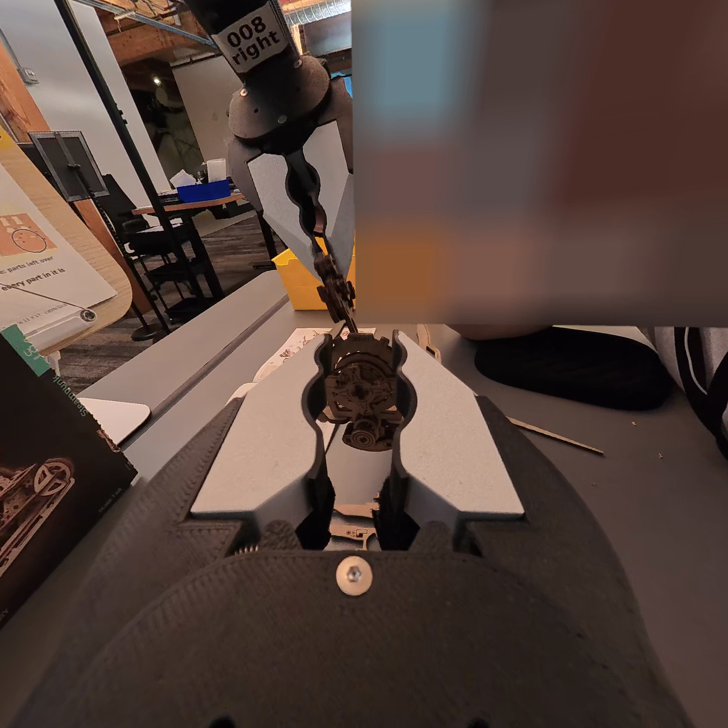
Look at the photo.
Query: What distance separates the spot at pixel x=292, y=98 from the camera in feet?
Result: 0.6
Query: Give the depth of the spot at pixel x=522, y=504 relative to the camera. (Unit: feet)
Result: 0.2
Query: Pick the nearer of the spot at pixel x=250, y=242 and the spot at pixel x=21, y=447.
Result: spot at pixel x=21, y=447
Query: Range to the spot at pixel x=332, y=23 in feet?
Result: 15.6
